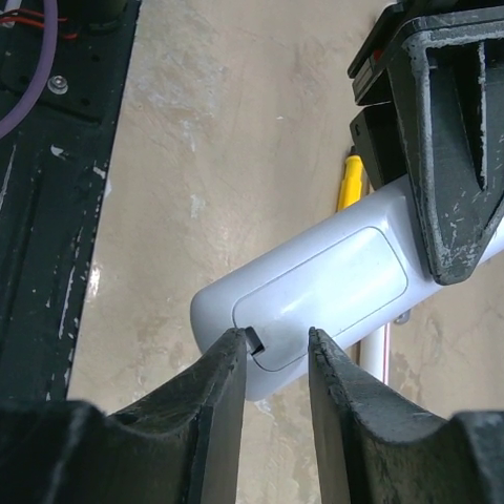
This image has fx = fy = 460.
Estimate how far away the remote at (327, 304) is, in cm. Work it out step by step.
Real size ≈ 4.2 cm
Edge pixels: (291, 241), (351, 345)
Size in the image = √((351 − 291)² + (345 − 241)²) = 120 px
Depth = focal length × real size ÷ size in the image = 460 × 4.2 ÷ 120 = 16.1 cm
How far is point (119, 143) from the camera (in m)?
0.341
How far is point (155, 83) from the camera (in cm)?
37.2
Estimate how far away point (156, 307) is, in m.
0.324
